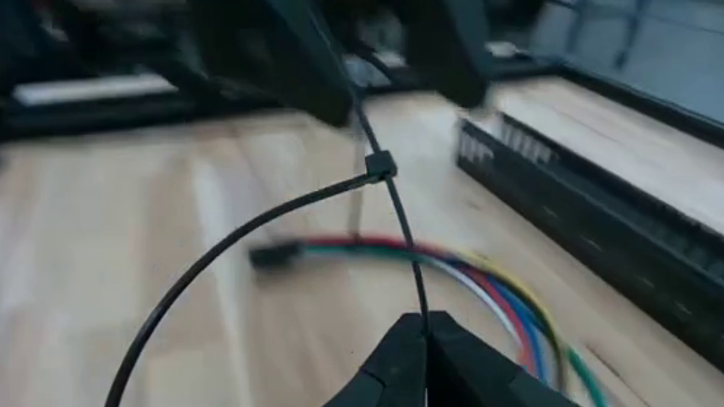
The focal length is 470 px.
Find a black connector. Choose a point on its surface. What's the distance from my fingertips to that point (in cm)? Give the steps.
Where the fingertips would meet: at (423, 327), depth ≈ 10.9 cm
Black connector: at (271, 257), depth ≈ 34.0 cm
Forward = object depth − fingertip depth = 34.0 − 10.9 = 23.1 cm
Right of the fingertips ≈ -8.7 cm
Down from the fingertips ≈ -1.1 cm
Total distance = √(forward² + right² + down²) = √(23.1² + (-8.7)² + (-1.1)²) = 24.7 cm
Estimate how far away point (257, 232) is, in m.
0.365
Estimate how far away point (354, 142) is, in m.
0.498
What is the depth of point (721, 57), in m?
2.901
